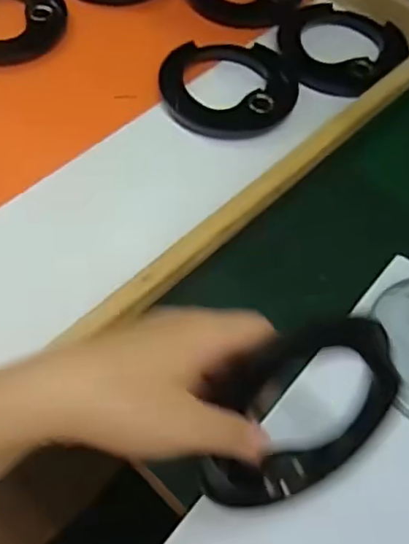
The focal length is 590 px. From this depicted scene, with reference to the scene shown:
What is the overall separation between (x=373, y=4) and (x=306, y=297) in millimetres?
360

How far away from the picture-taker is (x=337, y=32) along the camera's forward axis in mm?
637

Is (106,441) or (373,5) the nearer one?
(106,441)

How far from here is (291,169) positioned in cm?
48.8

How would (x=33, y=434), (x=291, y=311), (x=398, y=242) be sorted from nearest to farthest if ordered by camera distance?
(x=33, y=434) < (x=291, y=311) < (x=398, y=242)

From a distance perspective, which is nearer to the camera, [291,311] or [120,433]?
[120,433]

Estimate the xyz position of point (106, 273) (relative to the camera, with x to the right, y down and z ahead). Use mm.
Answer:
(-84, 2, 494)

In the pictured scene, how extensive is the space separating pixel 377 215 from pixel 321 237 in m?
0.071

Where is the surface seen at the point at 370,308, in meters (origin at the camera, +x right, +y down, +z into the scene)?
(0.129, 0.030, 0.469)

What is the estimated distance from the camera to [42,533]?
30.30 inches

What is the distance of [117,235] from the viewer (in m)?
0.496

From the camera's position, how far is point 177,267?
429mm

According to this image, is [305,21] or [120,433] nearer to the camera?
[120,433]

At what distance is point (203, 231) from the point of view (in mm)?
449

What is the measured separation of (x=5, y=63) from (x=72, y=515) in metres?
0.574

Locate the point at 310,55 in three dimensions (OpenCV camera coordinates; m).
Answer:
(0.105, -0.217, 0.614)

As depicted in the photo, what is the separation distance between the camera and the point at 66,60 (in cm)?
59.1

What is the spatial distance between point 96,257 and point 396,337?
250 millimetres

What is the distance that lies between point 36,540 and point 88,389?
0.635 metres

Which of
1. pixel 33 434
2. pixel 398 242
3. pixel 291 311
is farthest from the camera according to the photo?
pixel 398 242

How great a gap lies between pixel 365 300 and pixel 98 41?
36.9 centimetres

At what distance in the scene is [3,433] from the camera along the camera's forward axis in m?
0.230

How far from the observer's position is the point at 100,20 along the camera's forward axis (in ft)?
2.014
